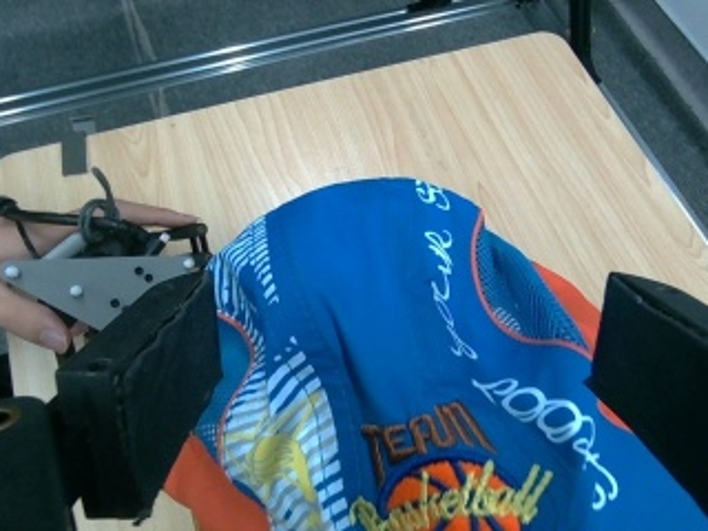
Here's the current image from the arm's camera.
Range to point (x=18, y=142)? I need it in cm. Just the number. 114.2
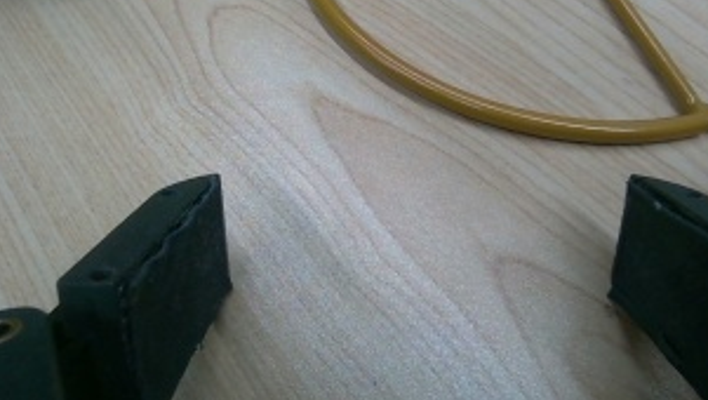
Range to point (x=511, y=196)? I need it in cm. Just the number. 10.8
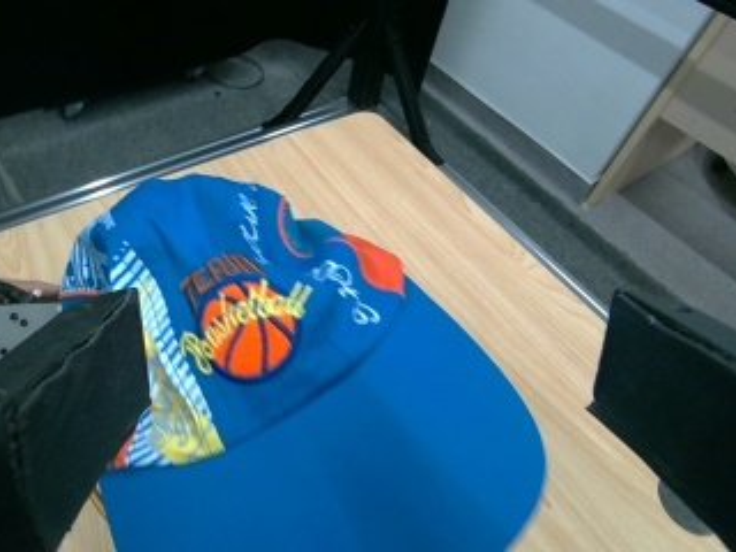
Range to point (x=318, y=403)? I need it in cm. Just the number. 16.2
